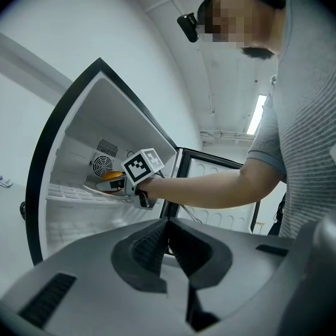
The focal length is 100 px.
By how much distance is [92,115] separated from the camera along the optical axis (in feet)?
0.79

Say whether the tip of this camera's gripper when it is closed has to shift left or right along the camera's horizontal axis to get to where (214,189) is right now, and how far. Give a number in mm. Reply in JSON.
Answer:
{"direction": "right", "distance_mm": 87}

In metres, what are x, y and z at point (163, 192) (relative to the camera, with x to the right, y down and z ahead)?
(-0.012, 0.060, 0.236)

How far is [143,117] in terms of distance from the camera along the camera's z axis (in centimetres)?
23.5

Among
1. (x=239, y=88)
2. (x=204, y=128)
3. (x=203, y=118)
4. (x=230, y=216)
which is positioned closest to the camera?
(x=230, y=216)

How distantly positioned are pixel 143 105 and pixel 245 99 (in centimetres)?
269.7

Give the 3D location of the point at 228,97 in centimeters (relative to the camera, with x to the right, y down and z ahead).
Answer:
(138.4, -160.6, 176.9)

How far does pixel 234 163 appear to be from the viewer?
1.284 feet

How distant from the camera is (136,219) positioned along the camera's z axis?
0.41 metres

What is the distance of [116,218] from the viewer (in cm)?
41.9

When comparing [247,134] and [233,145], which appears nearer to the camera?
[247,134]

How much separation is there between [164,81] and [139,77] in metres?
0.51

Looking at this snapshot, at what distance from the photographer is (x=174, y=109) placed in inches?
58.69

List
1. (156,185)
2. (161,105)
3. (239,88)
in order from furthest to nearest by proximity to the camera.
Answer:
1. (239,88)
2. (161,105)
3. (156,185)

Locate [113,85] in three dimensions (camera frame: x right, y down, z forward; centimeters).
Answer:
(-10.6, -16.1, 14.4)

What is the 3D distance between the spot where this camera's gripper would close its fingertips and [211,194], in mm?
115

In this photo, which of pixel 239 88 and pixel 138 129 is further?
pixel 239 88

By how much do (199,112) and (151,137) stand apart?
8.401 ft

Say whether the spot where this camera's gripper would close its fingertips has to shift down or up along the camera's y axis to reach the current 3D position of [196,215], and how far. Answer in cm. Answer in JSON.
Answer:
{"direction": "down", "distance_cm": 14.1}

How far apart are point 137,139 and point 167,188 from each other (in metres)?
0.25

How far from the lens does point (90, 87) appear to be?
0.381ft

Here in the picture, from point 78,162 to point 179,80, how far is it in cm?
213.5

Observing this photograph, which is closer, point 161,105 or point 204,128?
point 161,105

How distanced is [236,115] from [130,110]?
301.0cm

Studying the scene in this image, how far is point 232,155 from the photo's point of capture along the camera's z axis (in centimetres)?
325.4

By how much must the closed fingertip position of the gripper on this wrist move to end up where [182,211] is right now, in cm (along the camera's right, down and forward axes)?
(5.2, 12.0, 26.2)

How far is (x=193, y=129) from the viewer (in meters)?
2.46
